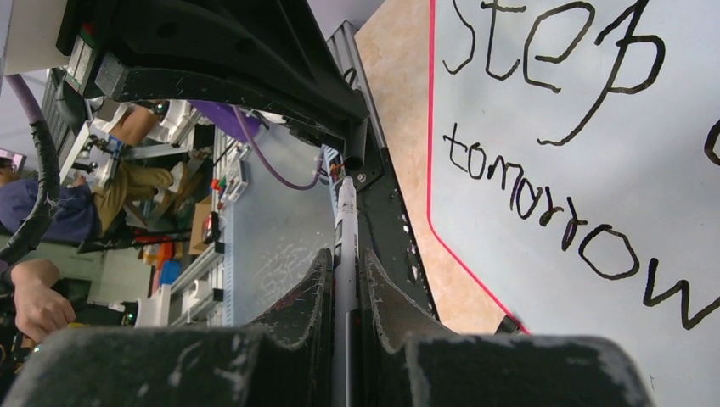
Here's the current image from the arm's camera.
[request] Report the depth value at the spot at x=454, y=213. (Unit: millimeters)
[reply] About 357 mm from the camera.
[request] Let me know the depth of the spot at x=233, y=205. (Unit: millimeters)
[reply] I'd estimate 921 mm.
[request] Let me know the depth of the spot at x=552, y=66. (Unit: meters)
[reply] The depth is 0.202 m.
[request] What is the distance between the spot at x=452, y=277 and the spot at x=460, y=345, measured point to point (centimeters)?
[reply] Straight line: 40.6 cm.
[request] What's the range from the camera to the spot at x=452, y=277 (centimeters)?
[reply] 42.0 cm from the camera.
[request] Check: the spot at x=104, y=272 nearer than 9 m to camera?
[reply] yep
